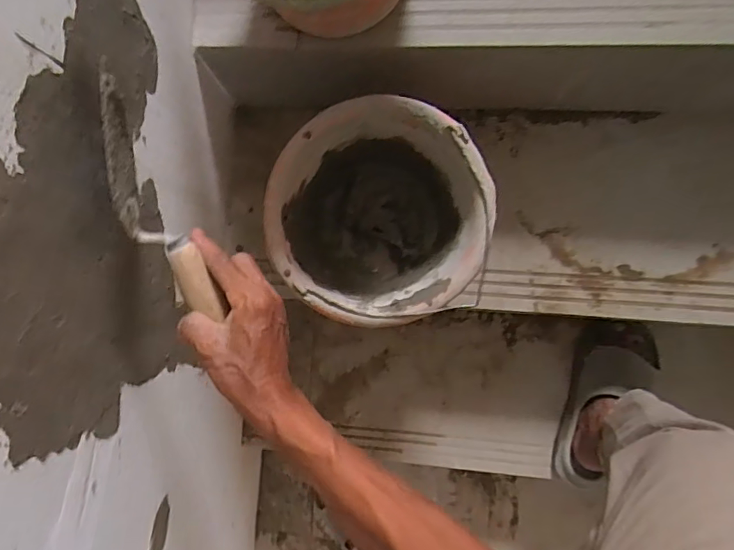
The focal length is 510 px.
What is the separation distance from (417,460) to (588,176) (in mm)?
522

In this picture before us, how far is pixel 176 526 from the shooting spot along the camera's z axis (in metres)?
0.595

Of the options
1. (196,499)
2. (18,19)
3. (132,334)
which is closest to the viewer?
(18,19)

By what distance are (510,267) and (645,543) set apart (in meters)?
0.385

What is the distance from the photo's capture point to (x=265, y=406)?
1.226ft

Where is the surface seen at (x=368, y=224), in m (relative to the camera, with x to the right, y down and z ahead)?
(-0.002, -0.069, 0.721)

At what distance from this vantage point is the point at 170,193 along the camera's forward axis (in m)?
0.549

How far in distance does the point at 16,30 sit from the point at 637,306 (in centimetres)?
74.3

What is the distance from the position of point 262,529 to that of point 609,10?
3.480ft

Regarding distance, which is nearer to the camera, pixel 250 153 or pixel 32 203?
pixel 32 203

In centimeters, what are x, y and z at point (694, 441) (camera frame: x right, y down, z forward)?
(25.8, 13.5, 45.1)

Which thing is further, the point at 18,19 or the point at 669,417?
the point at 669,417

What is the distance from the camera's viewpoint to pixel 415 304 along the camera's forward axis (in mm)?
589

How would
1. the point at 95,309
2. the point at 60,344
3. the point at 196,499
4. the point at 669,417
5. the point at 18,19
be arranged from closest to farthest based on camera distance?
the point at 18,19
the point at 60,344
the point at 95,309
the point at 669,417
the point at 196,499

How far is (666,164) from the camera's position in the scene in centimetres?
74.2

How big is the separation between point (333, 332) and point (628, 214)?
18.63 inches

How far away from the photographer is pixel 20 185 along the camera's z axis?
300 millimetres

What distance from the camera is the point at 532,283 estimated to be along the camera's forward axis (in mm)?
731

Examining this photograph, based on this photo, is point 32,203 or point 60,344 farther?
point 60,344

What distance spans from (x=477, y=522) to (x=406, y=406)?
34.0 centimetres

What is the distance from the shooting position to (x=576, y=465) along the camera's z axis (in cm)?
84.8

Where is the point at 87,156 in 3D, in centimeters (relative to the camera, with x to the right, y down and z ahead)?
(-21.6, -9.2, 37.2)

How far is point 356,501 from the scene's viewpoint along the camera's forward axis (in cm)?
35.2
